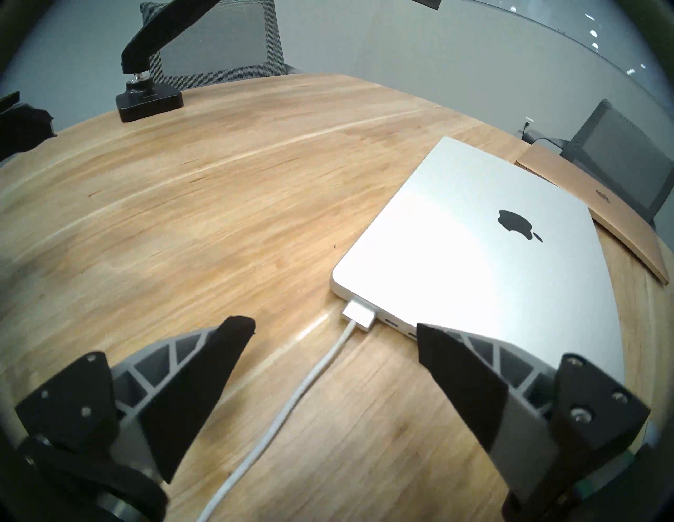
Q: Is the distance from the camera to the silver MacBook at (474,273) greater than the distance to the spot at pixel (209,168)? Return JSON.
A: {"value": false}
Q: The spot at pixel (368,468) is how far from the camera (millimetres)? Return JSON.
A: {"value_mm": 104}
Q: Give me the depth of the spot at pixel (317,103). [millimetres] Return JSON.
A: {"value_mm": 428}
Q: Compare the spot at pixel (100,244) with the spot at pixel (266,159): which one is closer to the camera? Return JSON.
A: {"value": "spot at pixel (100,244)"}
